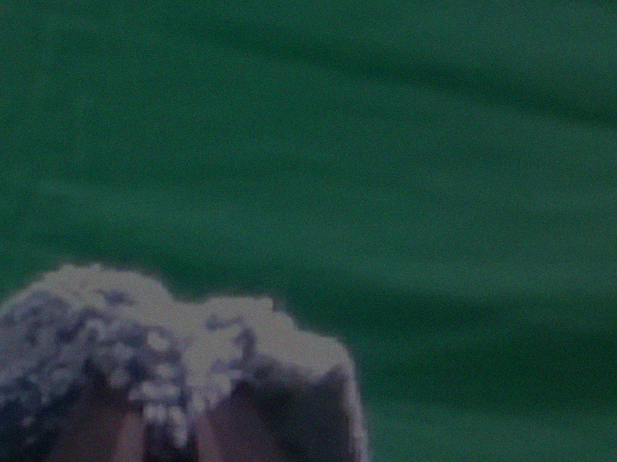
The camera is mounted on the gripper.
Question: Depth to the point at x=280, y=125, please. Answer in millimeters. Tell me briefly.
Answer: Approximately 426 millimetres.

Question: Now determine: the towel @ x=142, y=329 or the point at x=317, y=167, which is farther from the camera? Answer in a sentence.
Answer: The point at x=317, y=167 sits farther back.

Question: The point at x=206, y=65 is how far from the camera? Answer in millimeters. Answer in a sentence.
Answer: It's about 421 millimetres away.

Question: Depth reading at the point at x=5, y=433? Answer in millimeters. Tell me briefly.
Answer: About 115 millimetres.

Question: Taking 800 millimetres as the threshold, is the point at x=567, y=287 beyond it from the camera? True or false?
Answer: false

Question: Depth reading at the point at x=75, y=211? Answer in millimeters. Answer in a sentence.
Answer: It's 484 millimetres away.

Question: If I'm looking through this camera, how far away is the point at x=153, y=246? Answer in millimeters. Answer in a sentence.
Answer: That's 481 millimetres.

